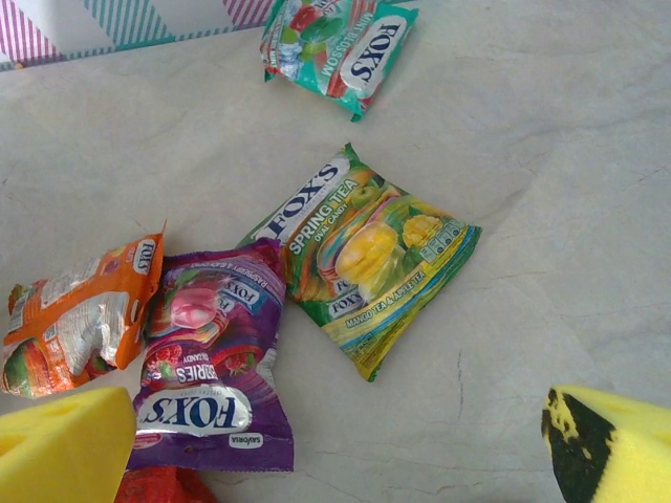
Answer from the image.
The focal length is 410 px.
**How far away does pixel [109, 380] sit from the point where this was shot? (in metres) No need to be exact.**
0.34 m

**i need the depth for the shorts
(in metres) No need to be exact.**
not in frame

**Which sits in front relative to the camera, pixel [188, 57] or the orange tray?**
not found

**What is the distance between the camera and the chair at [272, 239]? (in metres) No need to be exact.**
chair not visible

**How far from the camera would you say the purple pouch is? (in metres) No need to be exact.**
0.27 m

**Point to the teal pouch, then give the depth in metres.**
[340, 47], 0.38 m

